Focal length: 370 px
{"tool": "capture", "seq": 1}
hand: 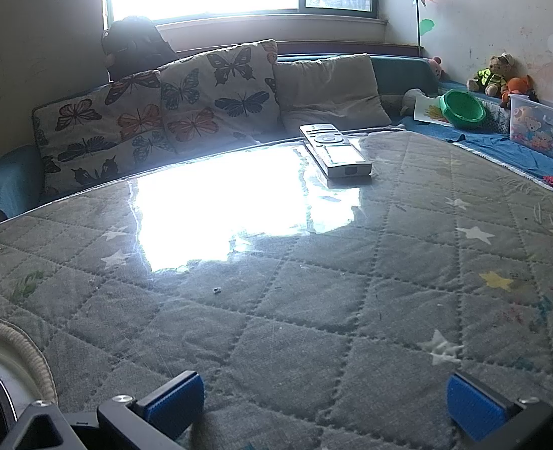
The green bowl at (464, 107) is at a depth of 1.809 m.
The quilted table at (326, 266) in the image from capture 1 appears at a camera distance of 0.236 m.
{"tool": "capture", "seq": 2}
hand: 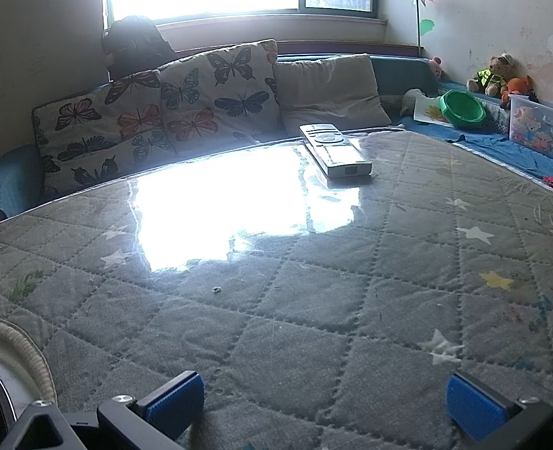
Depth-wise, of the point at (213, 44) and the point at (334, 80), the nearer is the point at (334, 80).
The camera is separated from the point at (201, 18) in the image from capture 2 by 2.168 m.
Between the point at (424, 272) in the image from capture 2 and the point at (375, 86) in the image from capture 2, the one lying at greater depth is the point at (375, 86) in the image from capture 2.
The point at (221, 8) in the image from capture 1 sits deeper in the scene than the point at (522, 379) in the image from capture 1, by 2.185 m.
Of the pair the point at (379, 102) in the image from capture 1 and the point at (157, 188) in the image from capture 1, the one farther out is the point at (379, 102) in the image from capture 1.
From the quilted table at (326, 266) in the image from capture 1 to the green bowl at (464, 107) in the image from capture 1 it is 1.979 m.
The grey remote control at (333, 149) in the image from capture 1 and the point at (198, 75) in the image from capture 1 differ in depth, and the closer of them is the grey remote control at (333, 149) in the image from capture 1.
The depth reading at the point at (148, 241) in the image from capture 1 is 0.285 m.
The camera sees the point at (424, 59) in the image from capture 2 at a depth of 2.190 m.
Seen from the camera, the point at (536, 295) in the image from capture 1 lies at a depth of 0.192 m.
